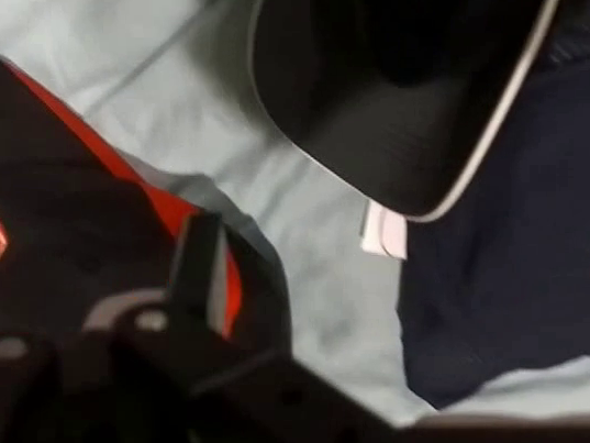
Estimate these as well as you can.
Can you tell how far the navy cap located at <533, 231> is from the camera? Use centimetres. About 36 centimetres.
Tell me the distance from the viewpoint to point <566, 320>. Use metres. About 0.39 metres.
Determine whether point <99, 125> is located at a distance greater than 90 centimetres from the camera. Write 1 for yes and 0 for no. 0
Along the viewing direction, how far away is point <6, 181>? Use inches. About 15 inches.
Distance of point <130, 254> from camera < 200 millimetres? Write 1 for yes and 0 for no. 0
